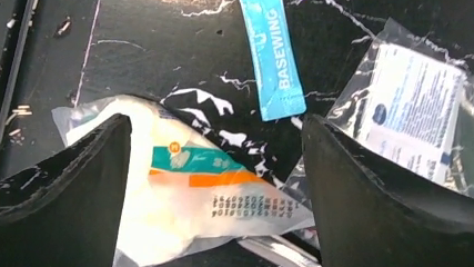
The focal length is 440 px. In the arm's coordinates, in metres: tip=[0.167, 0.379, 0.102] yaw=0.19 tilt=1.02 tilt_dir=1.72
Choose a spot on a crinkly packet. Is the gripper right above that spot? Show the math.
Crinkly packet: pixel (191, 183)
Spot straight below the gripper: (210, 129)
Gap right in the picture ~ -0.010 m
Gap up in the picture ~ -0.027 m
Picture right, in the arm's axes = (cos(yaw), sin(yaw)) = (cos(0.19), sin(0.19)) = (0.982, 0.189)
Picture up, in the arm's axes = (-sin(yaw), cos(yaw)) = (-0.189, 0.982)
Move = gap right * picture right + gap up * picture up = -0.010 * (0.982, 0.189) + (-0.027) * (-0.189, 0.982) = (-0.005, -0.028) m
Goal = tip + move = (0.167, 0.379) + (-0.005, -0.028) = (0.162, 0.351) m
Distance to move = sqrt((-0.005)**2 + (-0.028)**2) = 0.028 m
Lined up (within 0.02 m)? 0.028 >= 0.02, so no
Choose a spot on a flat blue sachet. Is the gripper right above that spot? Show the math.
Flat blue sachet: pixel (272, 49)
Spot straight below the gripper: (210, 129)
Gap right in the picture ~ 0.034 m
Gap up in the picture ~ 0.043 m
Picture right, in the arm's axes = (cos(yaw), sin(yaw)) = (cos(0.19), sin(0.19)) = (0.982, 0.189)
Picture up, in the arm's axes = (-sin(yaw), cos(yaw)) = (-0.189, 0.982)
Move = gap right * picture right + gap up * picture up = 0.034 * (0.982, 0.189) + 0.043 * (-0.189, 0.982) = (0.025, 0.049) m
Goal = tip + move = (0.167, 0.379) + (0.025, 0.049) = (0.192, 0.428) m
Distance to move = sqrt(0.025**2 + 0.049**2) = 0.055 m
Lined up (within 0.02 m)? 0.055 >= 0.02, so no
